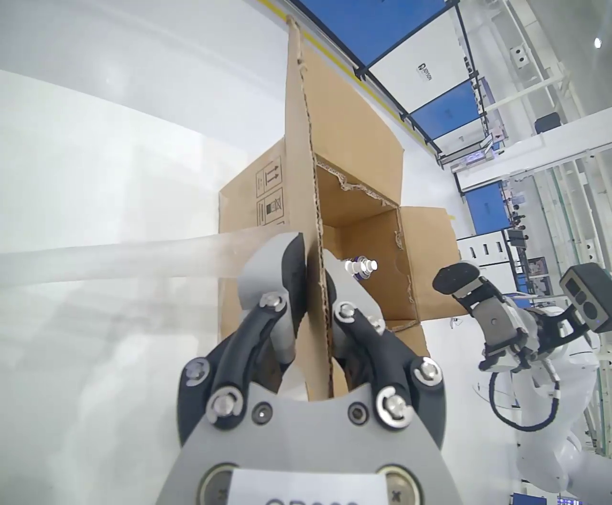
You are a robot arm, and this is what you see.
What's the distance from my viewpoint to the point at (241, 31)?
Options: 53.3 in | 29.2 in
53.3 in

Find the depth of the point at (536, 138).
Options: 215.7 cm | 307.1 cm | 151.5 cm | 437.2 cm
437.2 cm

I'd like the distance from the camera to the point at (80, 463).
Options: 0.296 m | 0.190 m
0.190 m

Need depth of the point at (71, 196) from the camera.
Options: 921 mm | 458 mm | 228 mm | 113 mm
228 mm

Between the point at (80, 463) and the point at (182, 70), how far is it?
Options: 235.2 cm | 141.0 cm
141.0 cm

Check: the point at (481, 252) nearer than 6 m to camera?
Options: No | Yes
Yes

